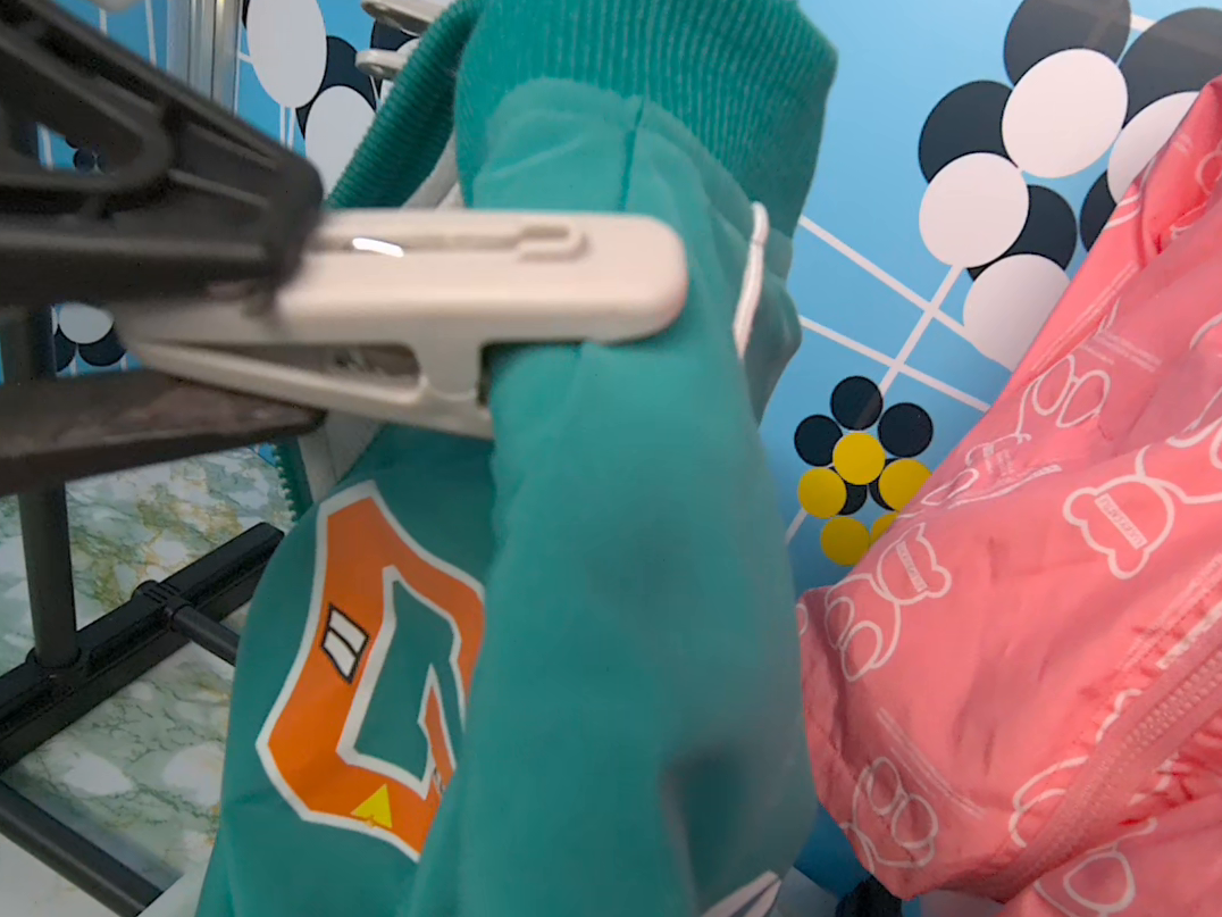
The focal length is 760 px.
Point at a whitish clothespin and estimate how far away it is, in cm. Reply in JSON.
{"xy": [460, 301], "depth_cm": 7.8}
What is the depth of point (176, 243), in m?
0.08
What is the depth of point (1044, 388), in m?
0.32
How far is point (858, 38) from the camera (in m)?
0.44
